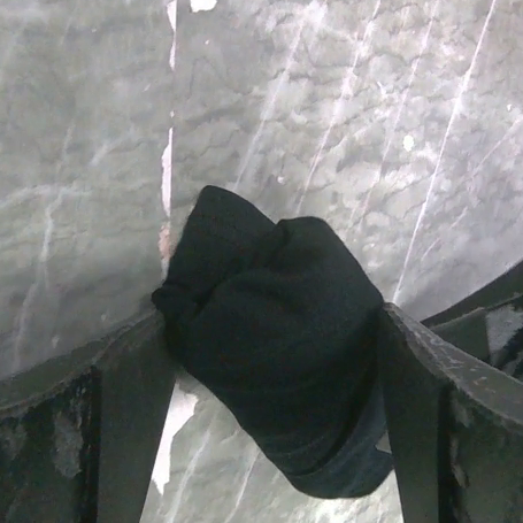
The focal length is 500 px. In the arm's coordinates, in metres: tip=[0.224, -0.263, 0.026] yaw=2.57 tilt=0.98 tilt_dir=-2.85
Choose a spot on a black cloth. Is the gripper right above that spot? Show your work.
Black cloth: pixel (268, 299)
Where the gripper would land: (272, 308)
Gap right in the picture: about -0.006 m
Gap up in the picture: about 0.006 m
Picture right, in the arm's axes = (cos(yaw), sin(yaw)) = (cos(2.57), sin(2.57)) = (-0.841, 0.541)
Picture up, in the arm's axes = (-sin(yaw), cos(yaw)) = (-0.541, -0.841)
Move = gap right * picture right + gap up * picture up = -0.006 * (-0.841, 0.541) + 0.006 * (-0.541, -0.841) = (0.002, -0.008) m
New position = tip + move = (0.224, -0.263) + (0.002, -0.008) = (0.226, -0.271) m
Length of the move = sqrt(0.002^2 + (-0.008)^2) = 0.008 m
Lined up (within 0.02 m)? 0.008 < 0.02, so yes
